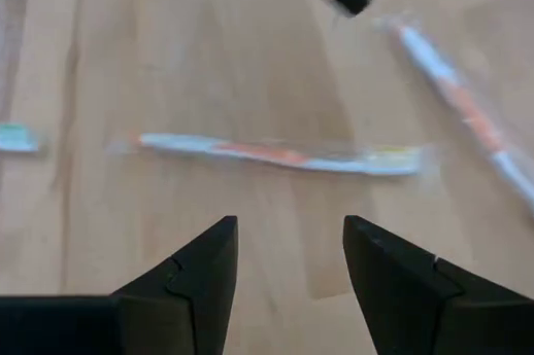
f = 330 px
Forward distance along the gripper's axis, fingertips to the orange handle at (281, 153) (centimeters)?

10.9 centimeters

